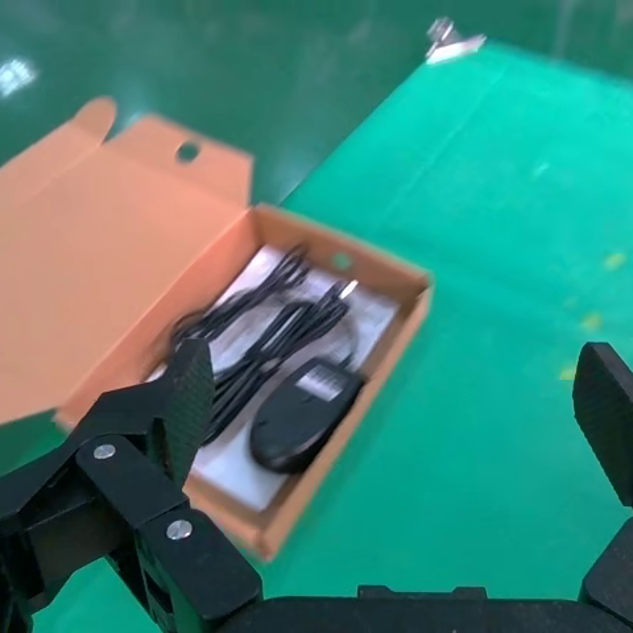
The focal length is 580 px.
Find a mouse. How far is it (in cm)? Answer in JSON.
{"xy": [305, 412], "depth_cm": 39.5}
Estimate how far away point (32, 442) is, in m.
0.39
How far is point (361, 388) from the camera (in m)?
0.41
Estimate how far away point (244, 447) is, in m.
0.40
